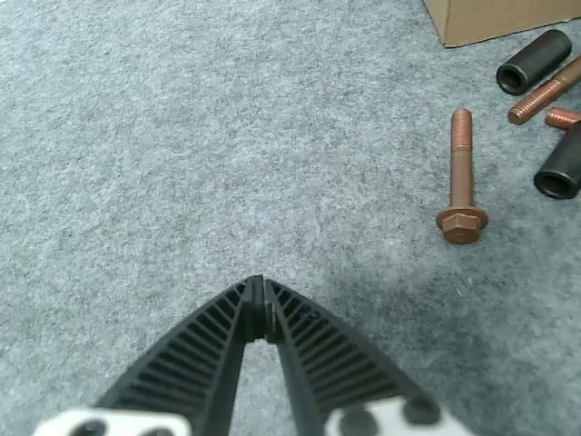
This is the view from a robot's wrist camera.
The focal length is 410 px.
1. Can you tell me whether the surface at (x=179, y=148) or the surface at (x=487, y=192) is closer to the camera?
the surface at (x=487, y=192)
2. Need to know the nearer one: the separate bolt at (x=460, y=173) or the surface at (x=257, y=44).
the separate bolt at (x=460, y=173)
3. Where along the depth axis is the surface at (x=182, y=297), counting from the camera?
approx. 201 mm
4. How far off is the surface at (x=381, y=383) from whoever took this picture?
approx. 82 mm
